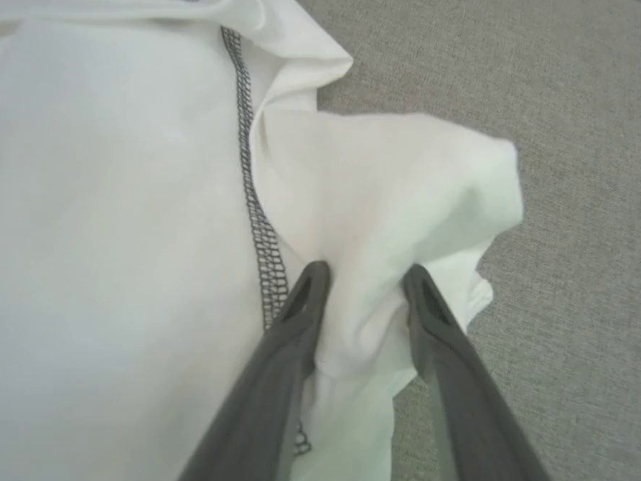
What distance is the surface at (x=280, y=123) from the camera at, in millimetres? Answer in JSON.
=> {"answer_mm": 126}
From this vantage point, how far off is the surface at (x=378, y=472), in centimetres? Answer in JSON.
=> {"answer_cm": 10.7}
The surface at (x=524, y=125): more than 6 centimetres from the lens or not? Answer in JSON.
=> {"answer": true}
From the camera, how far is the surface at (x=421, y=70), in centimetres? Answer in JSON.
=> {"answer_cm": 15.6}
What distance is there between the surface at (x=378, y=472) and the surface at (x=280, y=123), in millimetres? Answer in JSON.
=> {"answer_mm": 119}
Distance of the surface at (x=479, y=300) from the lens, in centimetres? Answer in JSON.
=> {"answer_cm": 12.5}
